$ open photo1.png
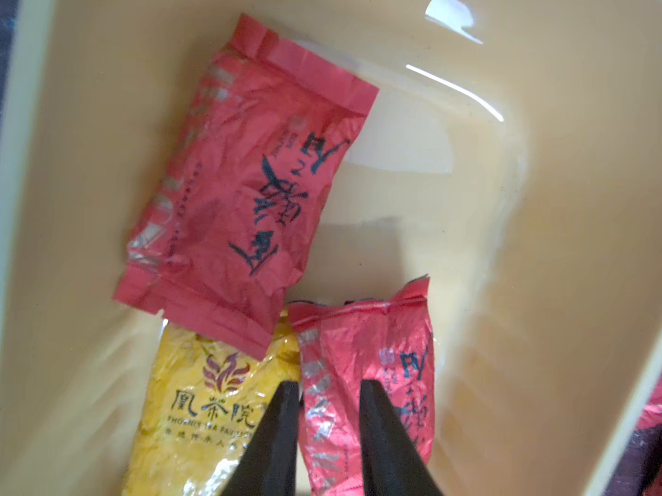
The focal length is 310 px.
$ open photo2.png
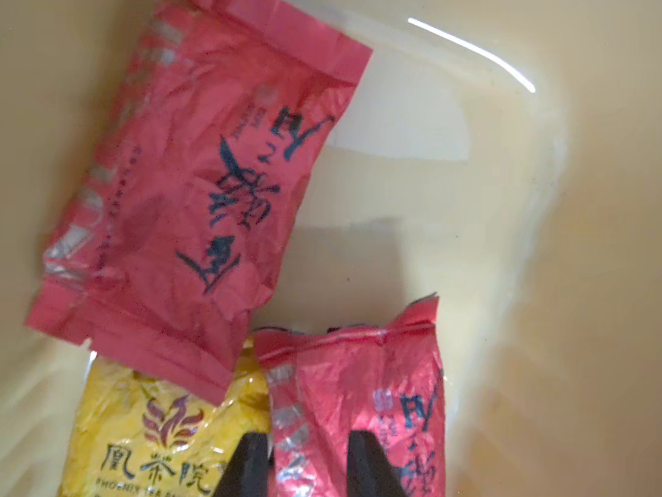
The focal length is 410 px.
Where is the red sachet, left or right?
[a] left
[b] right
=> [a] left
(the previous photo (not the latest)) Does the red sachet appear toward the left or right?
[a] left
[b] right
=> [a] left
